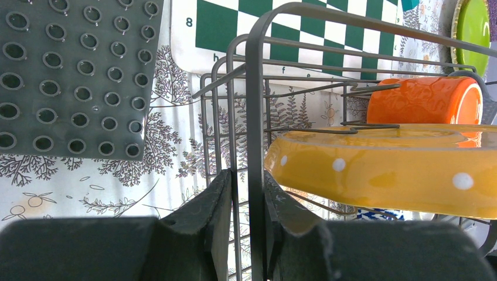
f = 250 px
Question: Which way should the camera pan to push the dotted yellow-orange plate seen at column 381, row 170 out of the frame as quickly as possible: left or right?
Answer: left

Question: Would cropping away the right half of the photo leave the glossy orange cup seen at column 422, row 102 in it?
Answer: no

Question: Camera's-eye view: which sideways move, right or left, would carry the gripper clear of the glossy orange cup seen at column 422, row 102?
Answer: left

